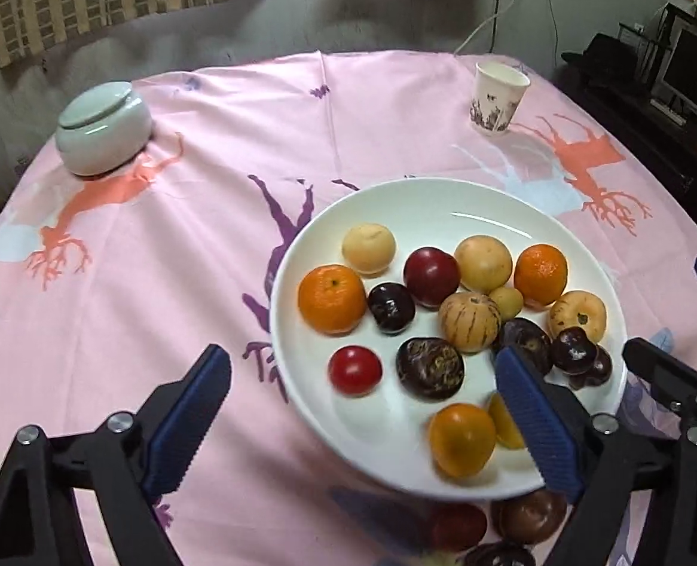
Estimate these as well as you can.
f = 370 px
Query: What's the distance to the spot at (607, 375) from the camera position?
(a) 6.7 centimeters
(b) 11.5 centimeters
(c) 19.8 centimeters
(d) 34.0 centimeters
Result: (c)
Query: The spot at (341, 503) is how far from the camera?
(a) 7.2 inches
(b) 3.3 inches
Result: (a)
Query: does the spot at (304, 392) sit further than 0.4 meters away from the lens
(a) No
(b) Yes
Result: (a)
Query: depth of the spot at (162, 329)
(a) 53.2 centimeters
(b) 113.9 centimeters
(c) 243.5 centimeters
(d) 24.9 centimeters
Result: (d)
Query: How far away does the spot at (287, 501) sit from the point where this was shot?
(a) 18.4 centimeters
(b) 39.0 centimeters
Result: (a)
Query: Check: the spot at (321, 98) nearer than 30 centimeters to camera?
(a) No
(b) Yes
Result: (a)
